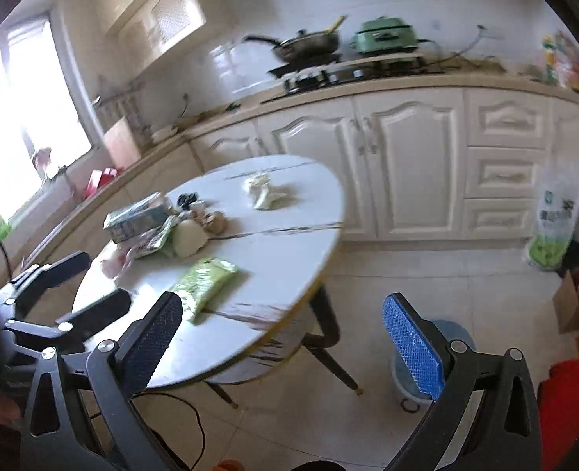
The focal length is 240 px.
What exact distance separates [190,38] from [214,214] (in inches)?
47.45

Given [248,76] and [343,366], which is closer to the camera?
[343,366]

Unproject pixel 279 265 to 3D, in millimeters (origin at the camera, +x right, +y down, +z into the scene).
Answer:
(-10, 32, 250)

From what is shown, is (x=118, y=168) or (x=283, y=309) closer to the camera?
(x=283, y=309)

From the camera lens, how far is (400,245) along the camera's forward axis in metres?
1.036

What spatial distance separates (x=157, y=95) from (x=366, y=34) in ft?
4.595

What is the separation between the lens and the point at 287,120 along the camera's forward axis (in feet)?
2.707

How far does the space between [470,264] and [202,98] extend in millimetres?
1812

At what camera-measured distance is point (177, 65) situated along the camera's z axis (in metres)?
1.211

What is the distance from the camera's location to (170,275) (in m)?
0.297

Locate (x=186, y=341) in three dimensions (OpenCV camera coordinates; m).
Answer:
(-0.100, 0.104, 0.203)

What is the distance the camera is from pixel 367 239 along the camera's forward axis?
108.6cm

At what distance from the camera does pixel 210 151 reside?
1039 millimetres

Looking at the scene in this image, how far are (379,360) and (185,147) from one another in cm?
121.7

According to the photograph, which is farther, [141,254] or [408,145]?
[408,145]

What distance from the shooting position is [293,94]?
762mm

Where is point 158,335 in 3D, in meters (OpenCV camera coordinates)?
(-0.052, 0.041, 0.081)

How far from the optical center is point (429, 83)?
54.3 centimetres

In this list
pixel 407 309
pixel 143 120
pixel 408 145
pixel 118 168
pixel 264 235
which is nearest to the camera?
pixel 407 309

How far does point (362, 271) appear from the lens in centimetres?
105.2

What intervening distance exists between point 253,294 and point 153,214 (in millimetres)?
228

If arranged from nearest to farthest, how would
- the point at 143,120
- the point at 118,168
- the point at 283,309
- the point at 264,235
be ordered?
1. the point at 283,309
2. the point at 264,235
3. the point at 118,168
4. the point at 143,120

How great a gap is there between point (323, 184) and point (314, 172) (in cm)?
5.3
